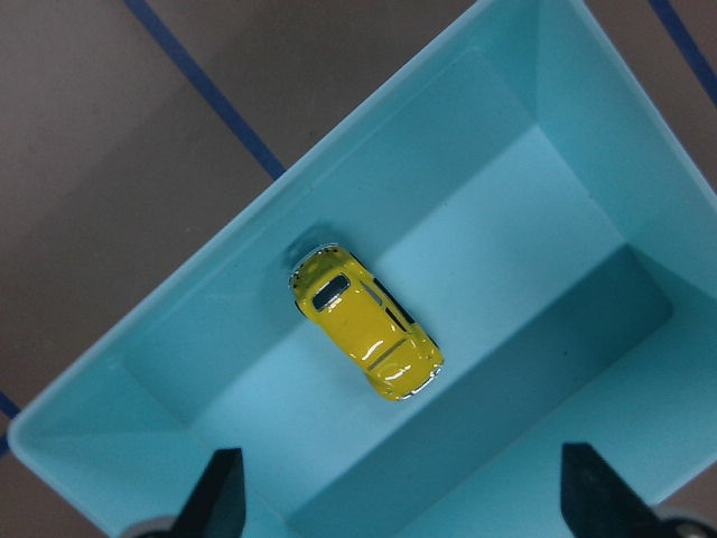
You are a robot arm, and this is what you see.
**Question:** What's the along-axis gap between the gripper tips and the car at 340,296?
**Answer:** roughly 14.4 centimeters

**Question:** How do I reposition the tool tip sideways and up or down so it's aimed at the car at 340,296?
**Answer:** left by 2.4 centimeters and up by 2.6 centimeters

